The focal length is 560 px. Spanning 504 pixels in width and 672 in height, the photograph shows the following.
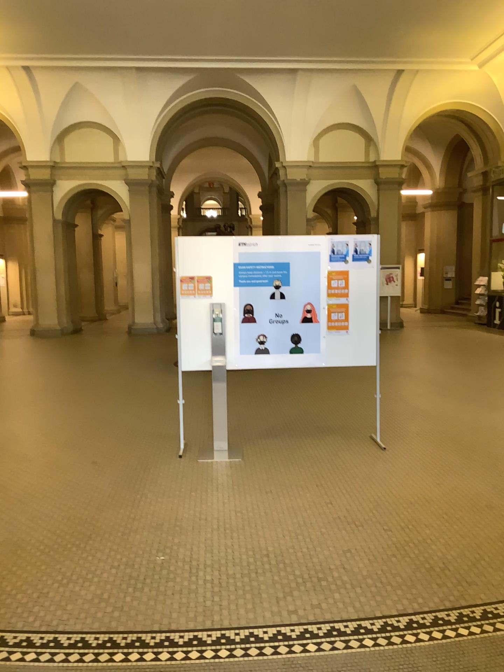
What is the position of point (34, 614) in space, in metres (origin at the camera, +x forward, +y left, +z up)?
(2.60, 1.01, -1.34)

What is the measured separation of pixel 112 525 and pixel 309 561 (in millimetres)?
1289

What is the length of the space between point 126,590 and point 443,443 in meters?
3.05

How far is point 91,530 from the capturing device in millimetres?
3449

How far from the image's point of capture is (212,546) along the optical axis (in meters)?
3.22

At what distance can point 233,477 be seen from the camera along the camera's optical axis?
4297 mm

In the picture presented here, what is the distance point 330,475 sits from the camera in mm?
4289

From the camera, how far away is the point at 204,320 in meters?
4.96

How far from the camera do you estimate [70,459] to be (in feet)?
15.2

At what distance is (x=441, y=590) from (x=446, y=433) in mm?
2407

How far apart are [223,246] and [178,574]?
2.87 m

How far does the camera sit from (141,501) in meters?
3.86

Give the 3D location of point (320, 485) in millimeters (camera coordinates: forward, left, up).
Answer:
(4109, -513, -1160)

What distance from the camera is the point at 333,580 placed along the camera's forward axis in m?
2.85

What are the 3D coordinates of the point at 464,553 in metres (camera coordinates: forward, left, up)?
(3.09, -1.19, -1.25)

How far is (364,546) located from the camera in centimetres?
320
